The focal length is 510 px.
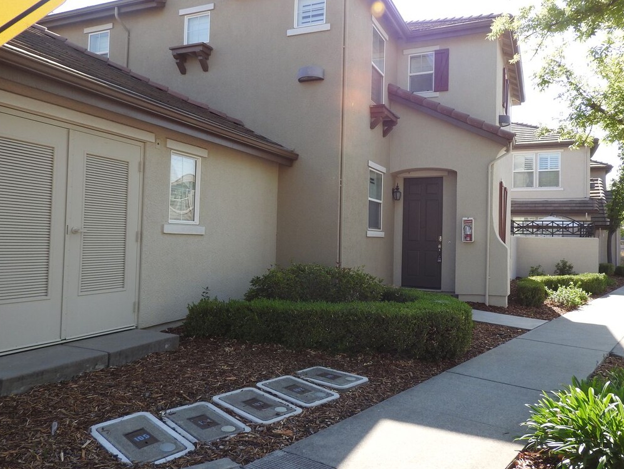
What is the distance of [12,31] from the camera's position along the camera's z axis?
164 cm

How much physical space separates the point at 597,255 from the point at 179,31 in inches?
638

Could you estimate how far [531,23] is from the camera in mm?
8090

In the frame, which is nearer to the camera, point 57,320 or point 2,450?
point 2,450

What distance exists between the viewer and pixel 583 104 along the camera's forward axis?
14.7 m

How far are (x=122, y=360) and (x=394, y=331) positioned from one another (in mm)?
3283

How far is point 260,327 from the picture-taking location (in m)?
6.97

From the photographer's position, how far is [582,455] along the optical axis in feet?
11.0

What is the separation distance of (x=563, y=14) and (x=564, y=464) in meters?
6.18

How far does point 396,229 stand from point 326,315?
6.20m

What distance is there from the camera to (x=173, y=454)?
3.68 m

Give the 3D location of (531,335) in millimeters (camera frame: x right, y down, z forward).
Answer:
(3767, 1728, 8667)

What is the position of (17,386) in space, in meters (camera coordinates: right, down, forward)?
(-2.66, 1.37, 4.65)

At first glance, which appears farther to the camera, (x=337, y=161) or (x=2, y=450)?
(x=337, y=161)

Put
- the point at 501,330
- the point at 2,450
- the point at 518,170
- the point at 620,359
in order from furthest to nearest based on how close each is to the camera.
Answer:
1. the point at 518,170
2. the point at 501,330
3. the point at 620,359
4. the point at 2,450

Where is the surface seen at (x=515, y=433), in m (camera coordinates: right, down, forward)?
(1.70, 1.66, 4.23)

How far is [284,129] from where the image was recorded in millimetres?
10415

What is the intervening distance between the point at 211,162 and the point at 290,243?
2545 mm

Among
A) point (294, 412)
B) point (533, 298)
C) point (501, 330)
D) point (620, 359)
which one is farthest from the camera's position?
point (533, 298)

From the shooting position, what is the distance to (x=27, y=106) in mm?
5524

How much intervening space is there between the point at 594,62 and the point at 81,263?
1154 centimetres

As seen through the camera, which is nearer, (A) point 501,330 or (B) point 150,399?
(B) point 150,399

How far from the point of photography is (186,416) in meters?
4.40
